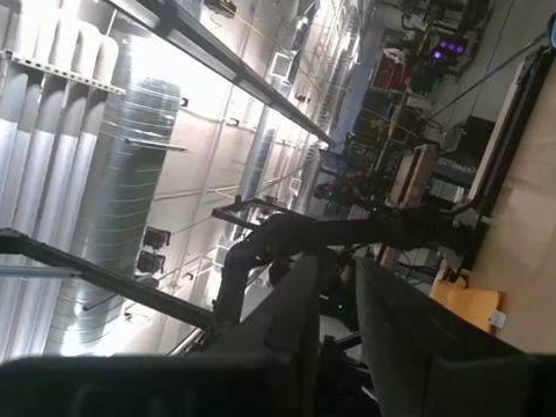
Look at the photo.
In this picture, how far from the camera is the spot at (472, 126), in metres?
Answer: approx. 2.181 metres
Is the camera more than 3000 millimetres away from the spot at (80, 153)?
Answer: no
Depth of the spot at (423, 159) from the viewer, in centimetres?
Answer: approx. 177.4 centimetres
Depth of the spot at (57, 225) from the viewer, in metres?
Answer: approx. 2.044 metres
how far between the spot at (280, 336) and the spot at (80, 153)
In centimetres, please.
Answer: approx. 227.8 centimetres
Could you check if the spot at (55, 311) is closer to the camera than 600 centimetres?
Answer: yes
